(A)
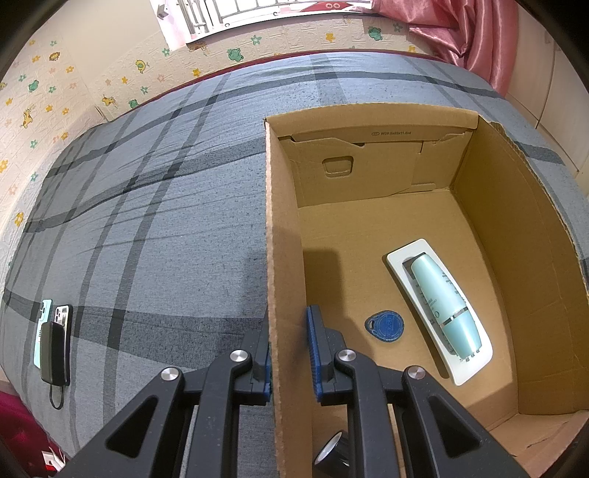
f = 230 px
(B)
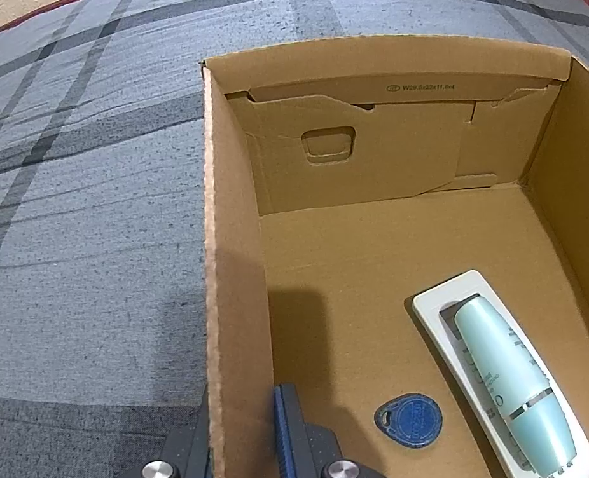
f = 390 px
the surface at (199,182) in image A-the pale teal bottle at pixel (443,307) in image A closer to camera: The pale teal bottle at pixel (443,307) in image A.
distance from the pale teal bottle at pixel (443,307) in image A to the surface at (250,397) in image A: 13.8 centimeters.
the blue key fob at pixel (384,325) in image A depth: 17.1 centimeters.
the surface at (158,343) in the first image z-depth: 20.0 centimeters.
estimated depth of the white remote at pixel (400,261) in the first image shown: 18.5 centimeters.
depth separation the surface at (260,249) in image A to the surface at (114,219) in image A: 8.7 centimeters.
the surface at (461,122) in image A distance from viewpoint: 14.3 centimeters.
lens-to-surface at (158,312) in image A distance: 21.9 centimeters.
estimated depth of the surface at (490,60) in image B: 17.8 centimeters.
